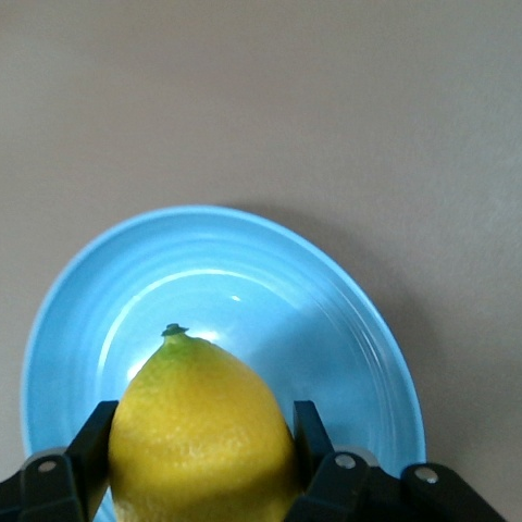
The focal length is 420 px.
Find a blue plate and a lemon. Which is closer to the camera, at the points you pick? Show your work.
Blue plate: pixel (216, 271), depth ≈ 19.5 cm
Lemon: pixel (202, 450), depth ≈ 12.1 cm
Comparison: 12.1 < 19.5
Answer: lemon
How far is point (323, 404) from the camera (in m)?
0.183
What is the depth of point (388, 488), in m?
0.107
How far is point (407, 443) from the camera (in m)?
0.163
